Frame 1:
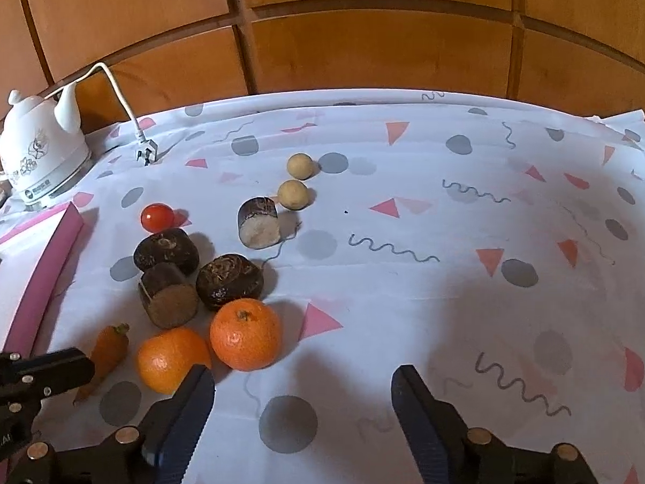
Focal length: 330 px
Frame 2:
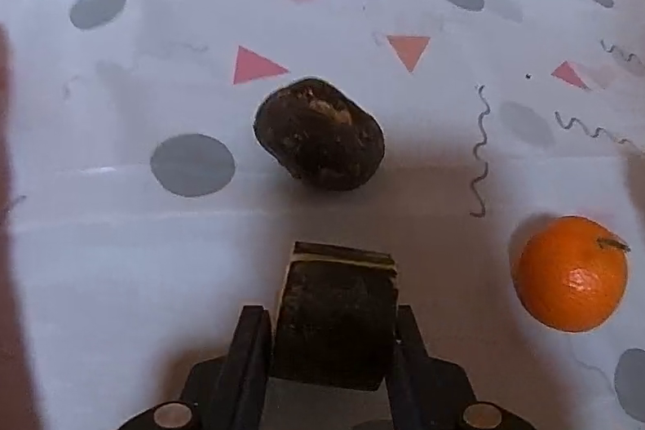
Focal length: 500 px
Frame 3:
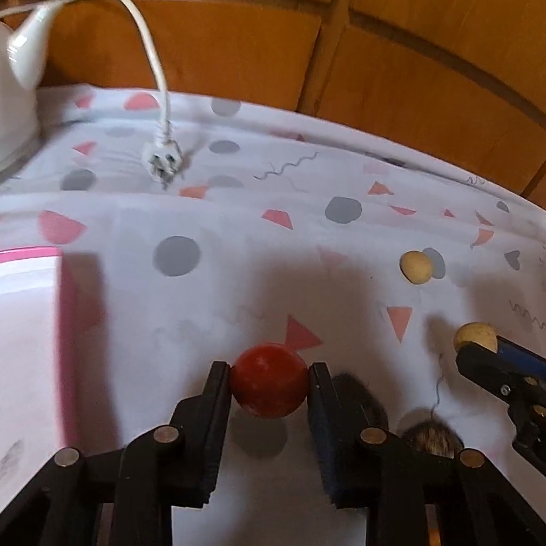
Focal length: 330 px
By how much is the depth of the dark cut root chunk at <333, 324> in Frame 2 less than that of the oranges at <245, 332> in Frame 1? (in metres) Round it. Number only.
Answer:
0.06
